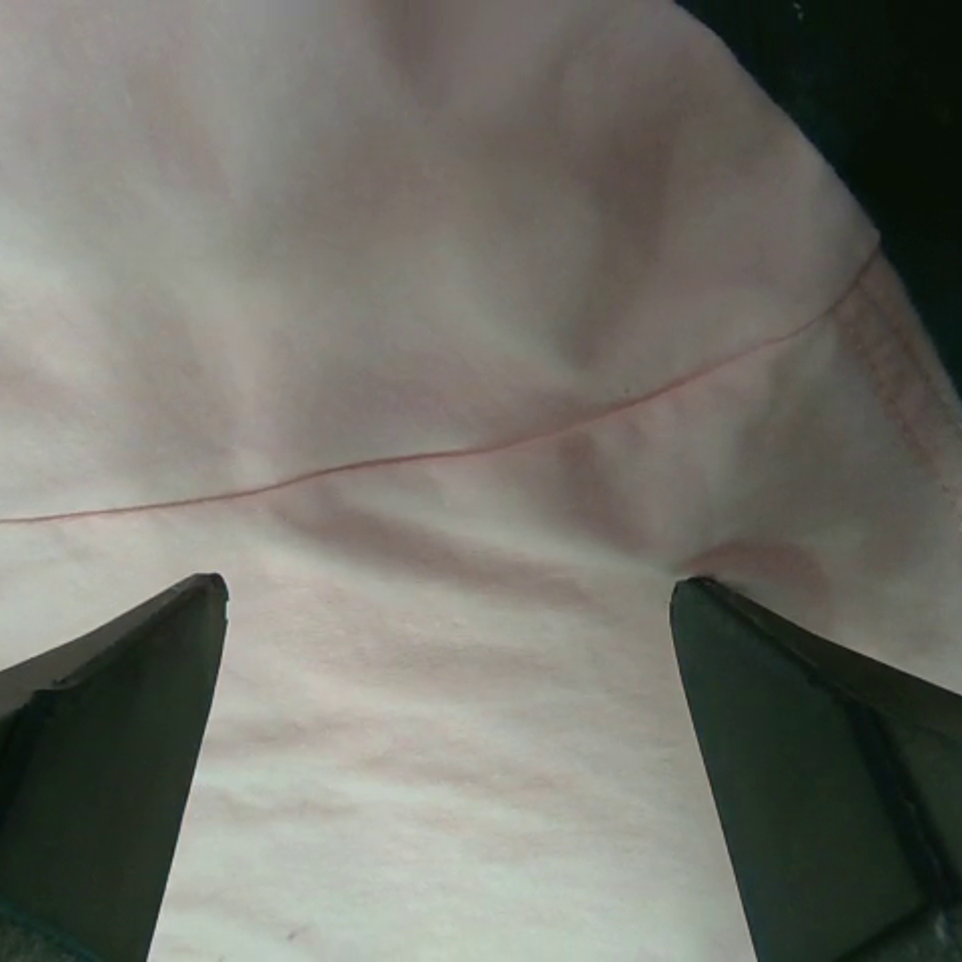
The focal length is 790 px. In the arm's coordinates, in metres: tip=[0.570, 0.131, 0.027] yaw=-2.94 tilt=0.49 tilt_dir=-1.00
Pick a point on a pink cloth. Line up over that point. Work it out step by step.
Pink cloth: pixel (457, 325)
Going straight down, the gripper lands at: (457, 560)
Offset right in the picture ≈ 0.001 m
Offset up in the picture ≈ 0.049 m
Picture right, in the arm's axes = (cos(yaw), sin(yaw)) = (cos(-2.94), sin(-2.94)) = (-0.980, -0.200)
Picture up, in the arm's axes = (-sin(yaw), cos(yaw)) = (0.200, -0.980)
Move = offset right × picture right + offset up × picture up = 0.001 × (-0.980, -0.200) + 0.049 × (0.200, -0.980) = (0.009, -0.048) m
Goal = tip + move = (0.570, 0.131) + (0.009, -0.048) = (0.579, 0.083) m
Length of the move = √(0.009² + (-0.048)²) = 0.049 m
Already lined up (within 0.02 m)? 0.049 ≥ 0.02, so no
